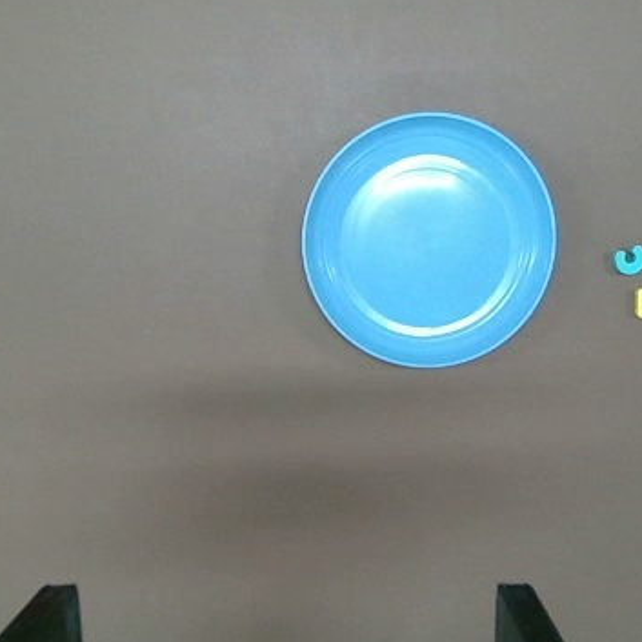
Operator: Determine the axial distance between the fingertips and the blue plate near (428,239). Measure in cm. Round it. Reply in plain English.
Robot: For the fingertips to be even with the blue plate near (428,239), the arm must advance 41cm.
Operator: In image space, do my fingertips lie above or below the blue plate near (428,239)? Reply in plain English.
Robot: In the picture, the fingertips are below the blue plate near (428,239).
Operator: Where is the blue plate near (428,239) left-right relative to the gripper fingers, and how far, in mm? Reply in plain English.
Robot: Centering the tool tip on the blue plate near (428,239) calls for a sideways translation of 84mm right.
